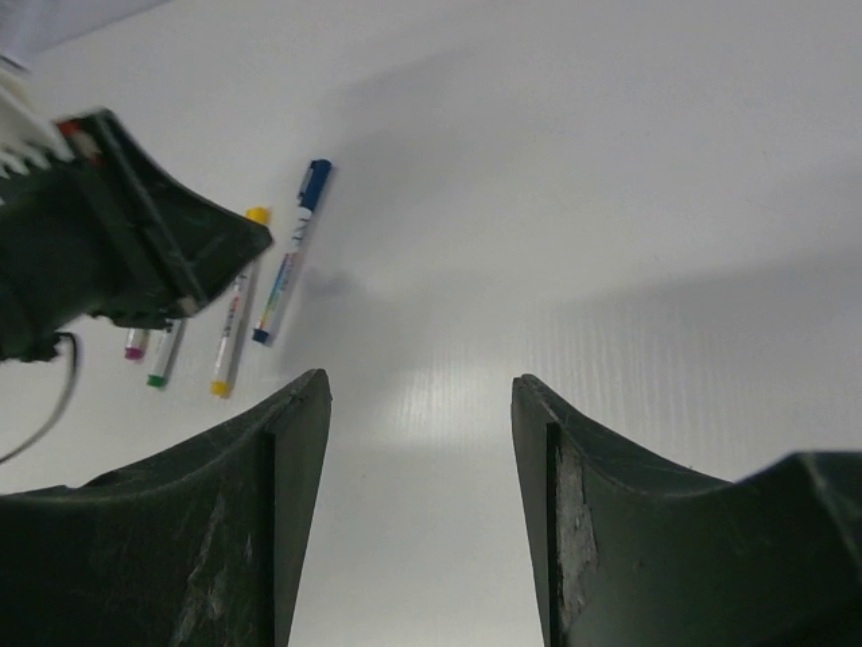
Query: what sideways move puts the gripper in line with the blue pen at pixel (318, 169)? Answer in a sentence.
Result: The left/right displacement of the blue pen at pixel (318, 169) relative to the tool tip is 87 millimeters left.
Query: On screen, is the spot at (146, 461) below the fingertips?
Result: Yes.
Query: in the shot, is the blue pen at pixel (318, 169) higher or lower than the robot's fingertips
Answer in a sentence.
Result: The blue pen at pixel (318, 169) is higher in the shot.
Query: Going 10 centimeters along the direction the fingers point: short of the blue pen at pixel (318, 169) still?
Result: Yes.
